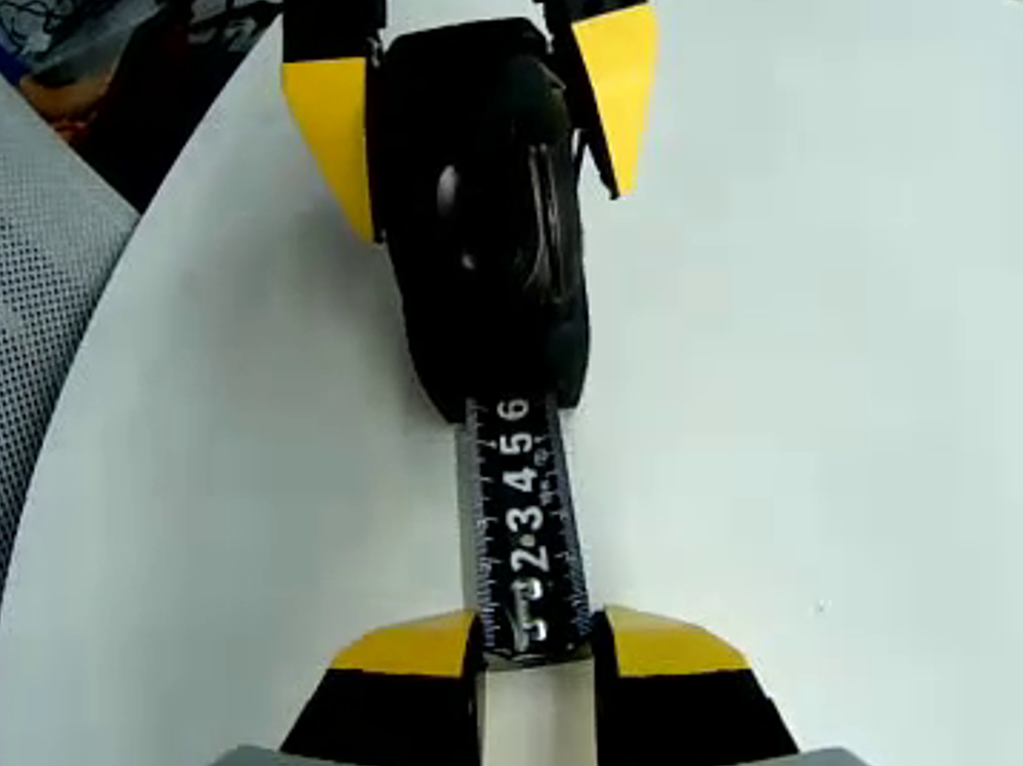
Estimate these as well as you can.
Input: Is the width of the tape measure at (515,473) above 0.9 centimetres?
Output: yes
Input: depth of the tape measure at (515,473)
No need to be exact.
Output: 13 centimetres
